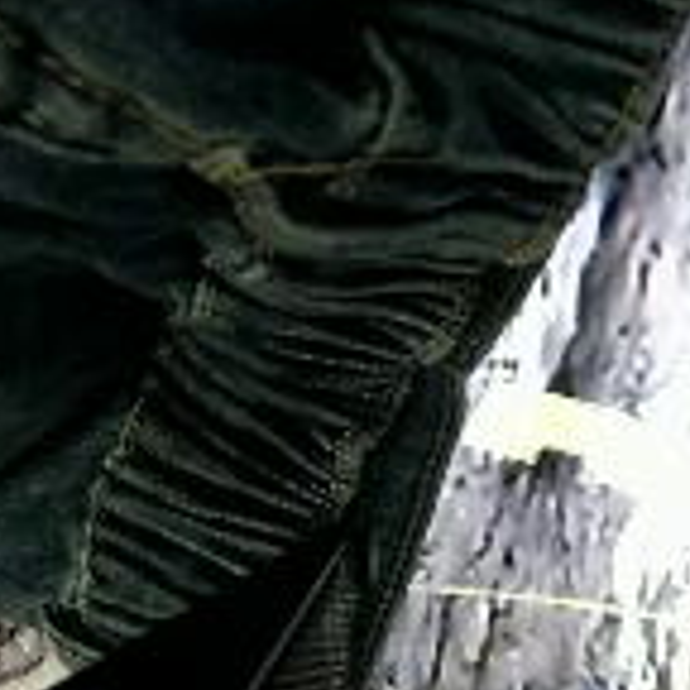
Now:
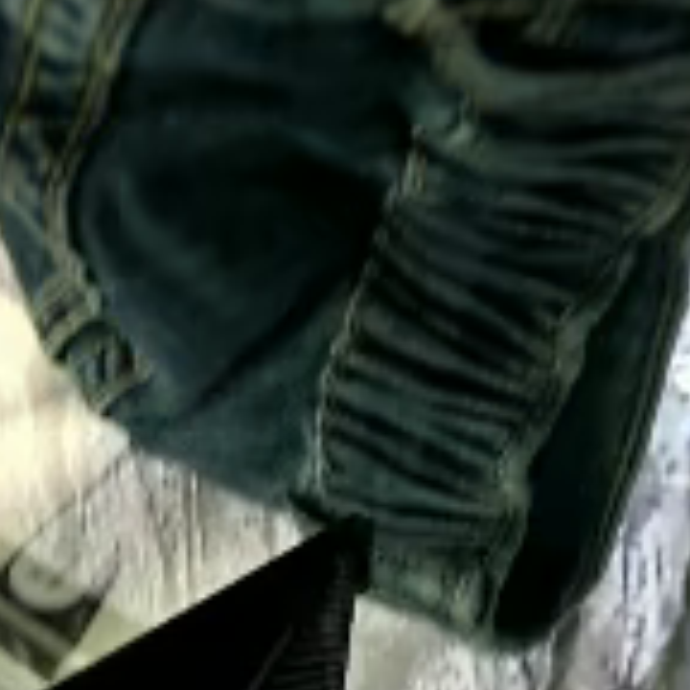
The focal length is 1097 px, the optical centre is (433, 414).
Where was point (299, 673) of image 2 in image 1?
on the gripper
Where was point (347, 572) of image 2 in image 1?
on the gripper
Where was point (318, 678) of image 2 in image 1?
on the gripper
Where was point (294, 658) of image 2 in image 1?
on the gripper
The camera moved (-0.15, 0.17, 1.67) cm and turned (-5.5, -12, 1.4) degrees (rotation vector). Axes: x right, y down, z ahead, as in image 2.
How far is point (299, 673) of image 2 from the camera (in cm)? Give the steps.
In image 1: it moves with the camera, so can't triangulate
Depth by eye ≈ 13.3 cm
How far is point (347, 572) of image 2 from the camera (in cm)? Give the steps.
In image 1: it moves with the camera, so can't triangulate
Depth by eye ≈ 14.9 cm
